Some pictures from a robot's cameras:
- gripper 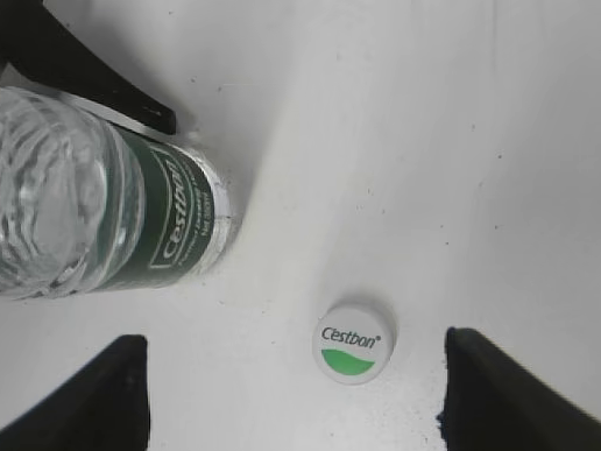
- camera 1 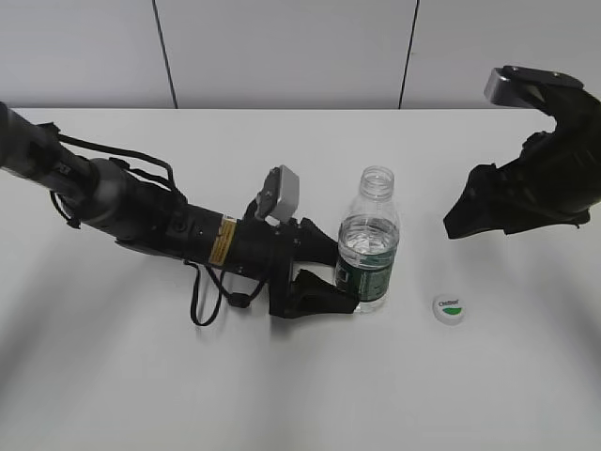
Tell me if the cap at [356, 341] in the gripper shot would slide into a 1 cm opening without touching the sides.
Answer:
No
